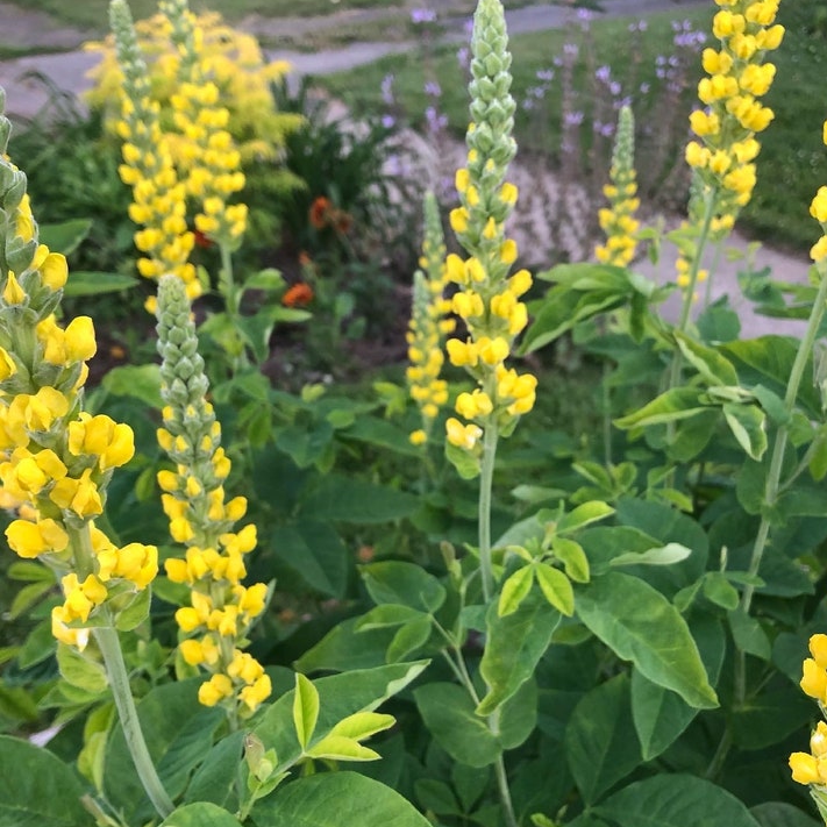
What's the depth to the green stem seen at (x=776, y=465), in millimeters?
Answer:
Approx. 738 mm
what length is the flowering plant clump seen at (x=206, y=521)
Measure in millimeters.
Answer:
Approx. 214 mm
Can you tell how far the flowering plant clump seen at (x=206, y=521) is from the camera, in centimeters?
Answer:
Approx. 66.0 cm
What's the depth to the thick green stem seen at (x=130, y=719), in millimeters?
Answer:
Approx. 574 mm
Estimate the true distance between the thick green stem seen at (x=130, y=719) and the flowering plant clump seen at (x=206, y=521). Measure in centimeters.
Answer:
Approx. 11.9 cm
